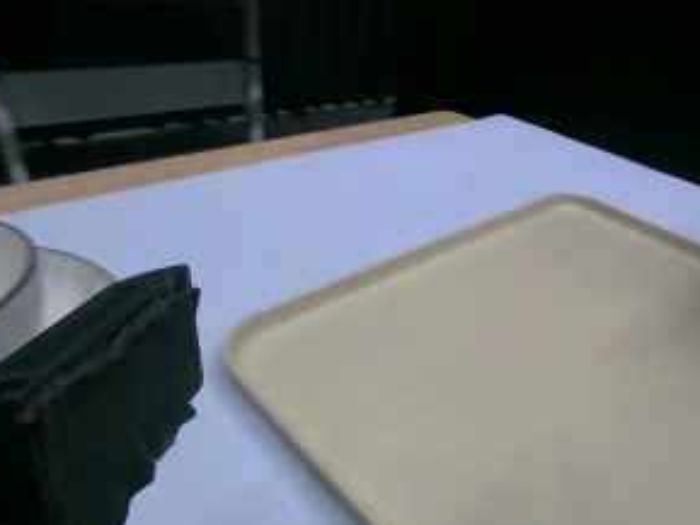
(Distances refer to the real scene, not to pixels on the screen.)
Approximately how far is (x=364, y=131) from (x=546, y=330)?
1.422 feet

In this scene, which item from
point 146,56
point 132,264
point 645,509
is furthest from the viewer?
point 146,56

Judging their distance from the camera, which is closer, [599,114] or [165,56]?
[599,114]

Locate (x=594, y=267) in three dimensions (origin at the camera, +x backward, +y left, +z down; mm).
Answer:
(-399, -194, 4)

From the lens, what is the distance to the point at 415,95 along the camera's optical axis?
63.16 inches

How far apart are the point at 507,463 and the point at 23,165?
1725 millimetres

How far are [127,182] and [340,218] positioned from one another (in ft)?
0.699

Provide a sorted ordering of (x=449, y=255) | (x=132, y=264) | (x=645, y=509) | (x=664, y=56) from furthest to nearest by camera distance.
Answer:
(x=664, y=56) → (x=449, y=255) → (x=132, y=264) → (x=645, y=509)

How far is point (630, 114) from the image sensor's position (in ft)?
3.130

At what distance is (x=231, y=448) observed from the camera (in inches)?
9.58

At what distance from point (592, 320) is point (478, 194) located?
20.0 cm

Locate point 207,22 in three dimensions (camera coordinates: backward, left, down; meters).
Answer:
(-2.021, 0.523, -0.889)

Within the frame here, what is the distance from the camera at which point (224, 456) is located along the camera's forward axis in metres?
0.240

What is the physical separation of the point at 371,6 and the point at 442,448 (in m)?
2.558

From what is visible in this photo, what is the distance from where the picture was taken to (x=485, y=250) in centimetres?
41.1

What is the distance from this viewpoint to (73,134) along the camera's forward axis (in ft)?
6.845

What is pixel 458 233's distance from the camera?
0.408 metres

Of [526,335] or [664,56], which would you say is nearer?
[526,335]

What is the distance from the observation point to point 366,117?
2.633 m

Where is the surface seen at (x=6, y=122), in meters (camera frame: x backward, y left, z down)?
(-1.532, 0.926, -0.381)

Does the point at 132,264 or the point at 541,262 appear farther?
the point at 541,262

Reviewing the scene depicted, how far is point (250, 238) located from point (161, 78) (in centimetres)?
153.1

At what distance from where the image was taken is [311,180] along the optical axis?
505mm
